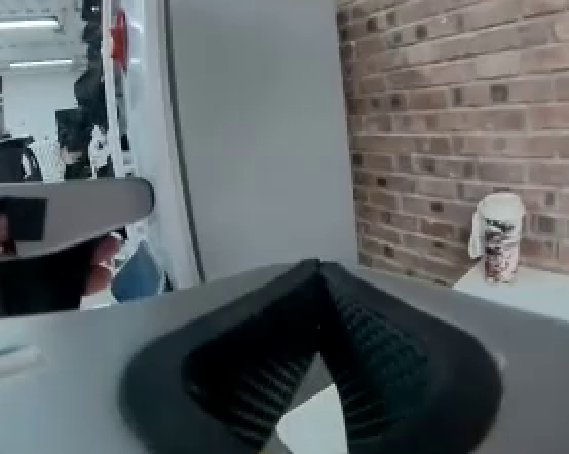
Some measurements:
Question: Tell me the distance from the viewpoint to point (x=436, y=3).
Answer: 527 mm

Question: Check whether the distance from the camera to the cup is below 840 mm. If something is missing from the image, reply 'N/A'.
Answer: yes

